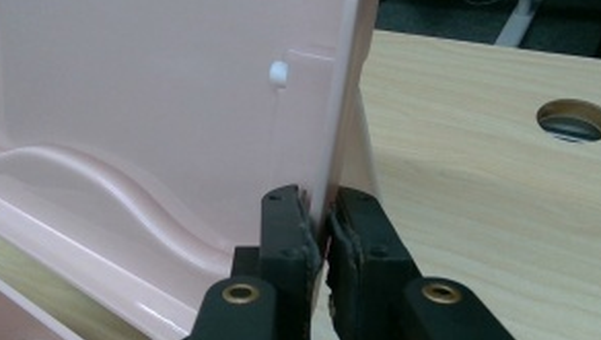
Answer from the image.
1. Can you see whether the spot at (550, 279) or the spot at (110, 46) is farther from the camera? Tell me briefly.
I think the spot at (550, 279).
2. Determine the additional camera distance of the spot at (252, 27) over the spot at (365, 256). Tell me briefly.
4.6 centimeters, approximately.
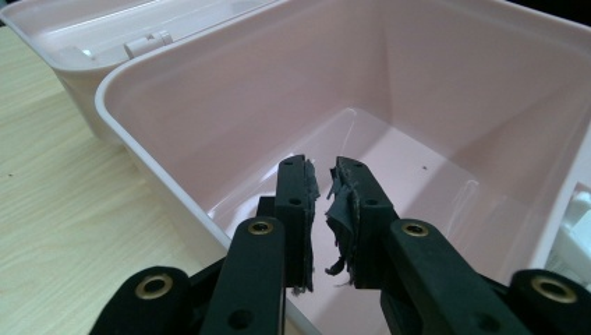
3. Can you see whether the spot at (176, 126) or the spot at (126, 73) is farther from the camera? Tell me briefly.
I think the spot at (176, 126).
4. Determine the additional camera distance of the spot at (318, 74) over the spot at (300, 50). Tell me briefly.
3.1 centimeters, approximately.
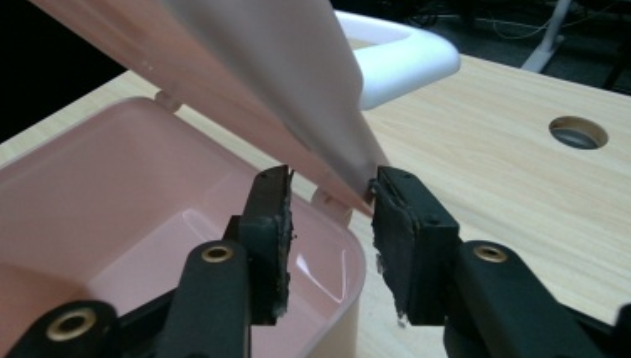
5. Can you see whether the spot at (442, 184) or the spot at (245, 278) is farther from the camera? Tell me briefly.
I think the spot at (442, 184).
6. Determine the additional camera distance of the spot at (89, 257) over the spot at (464, 306). Tell me briefly.
21.7 centimeters, approximately.
